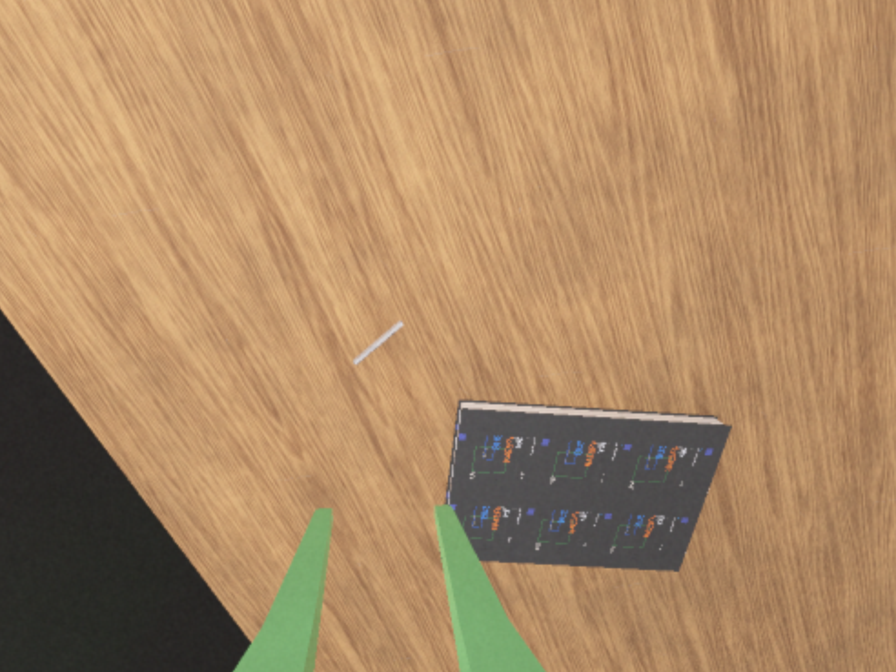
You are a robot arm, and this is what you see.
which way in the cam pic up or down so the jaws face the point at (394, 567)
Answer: down
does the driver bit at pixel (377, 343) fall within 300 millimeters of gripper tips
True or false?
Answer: true
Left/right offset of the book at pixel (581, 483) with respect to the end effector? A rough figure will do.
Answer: 140 millimeters to the right
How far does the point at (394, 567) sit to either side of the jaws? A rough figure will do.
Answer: 9 millimeters to the right
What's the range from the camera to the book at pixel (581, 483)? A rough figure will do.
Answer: 330 millimeters
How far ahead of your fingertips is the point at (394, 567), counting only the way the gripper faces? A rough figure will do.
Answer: 183 millimeters
